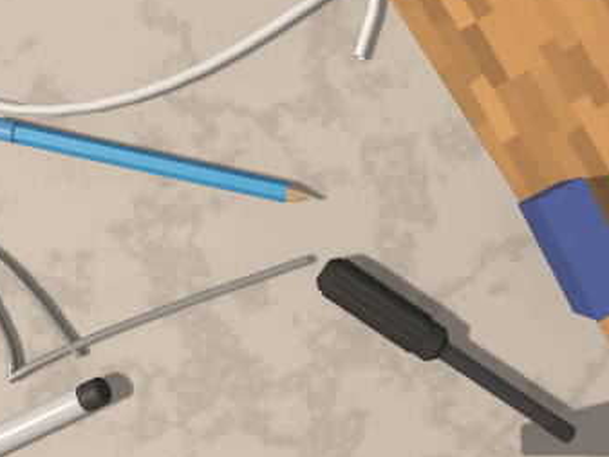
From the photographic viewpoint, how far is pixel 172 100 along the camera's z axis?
9.85 inches

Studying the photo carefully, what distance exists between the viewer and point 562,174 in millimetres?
242

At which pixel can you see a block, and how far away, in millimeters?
(580,250), 217 millimeters

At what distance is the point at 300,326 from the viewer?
248mm

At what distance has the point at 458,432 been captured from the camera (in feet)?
0.801

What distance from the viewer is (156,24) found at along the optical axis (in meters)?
0.251

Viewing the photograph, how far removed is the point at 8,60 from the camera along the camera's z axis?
0.254m

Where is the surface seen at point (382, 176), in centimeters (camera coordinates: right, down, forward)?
(3.1, -2.1, 24.6)

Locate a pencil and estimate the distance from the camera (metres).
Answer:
[141,159], 0.243 metres

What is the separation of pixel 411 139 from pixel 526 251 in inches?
2.55

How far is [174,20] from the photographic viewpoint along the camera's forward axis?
0.821 ft

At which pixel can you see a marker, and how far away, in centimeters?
[15, 430], 24.2 centimeters

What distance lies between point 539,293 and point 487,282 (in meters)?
0.022

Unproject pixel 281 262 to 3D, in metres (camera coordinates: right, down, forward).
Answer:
(-0.009, 0.014, 0.248)

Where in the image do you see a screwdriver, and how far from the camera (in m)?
[423, 336], 0.229 m

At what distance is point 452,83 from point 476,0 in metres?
0.035

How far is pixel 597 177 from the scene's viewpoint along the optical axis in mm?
241
